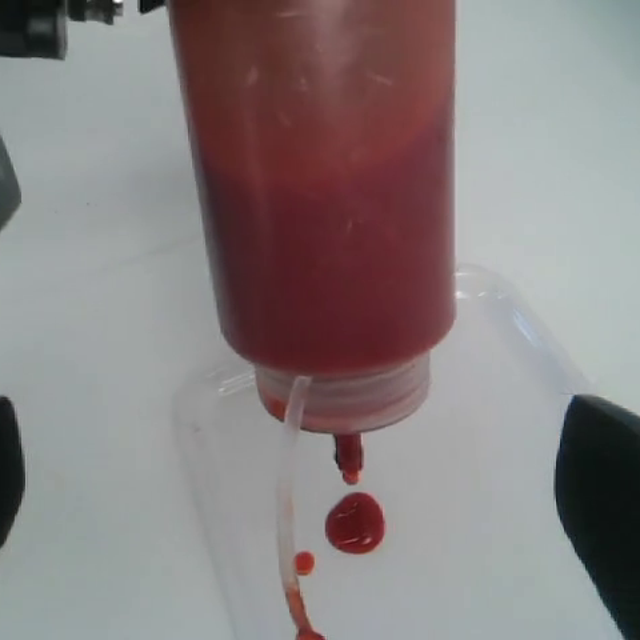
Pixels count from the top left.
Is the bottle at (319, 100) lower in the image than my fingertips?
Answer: no
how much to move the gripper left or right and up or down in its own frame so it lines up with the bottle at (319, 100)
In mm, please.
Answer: right by 7 millimeters, up by 63 millimeters
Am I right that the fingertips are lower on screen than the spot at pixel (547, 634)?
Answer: no
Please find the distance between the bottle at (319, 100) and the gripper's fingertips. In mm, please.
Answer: 74 millimeters
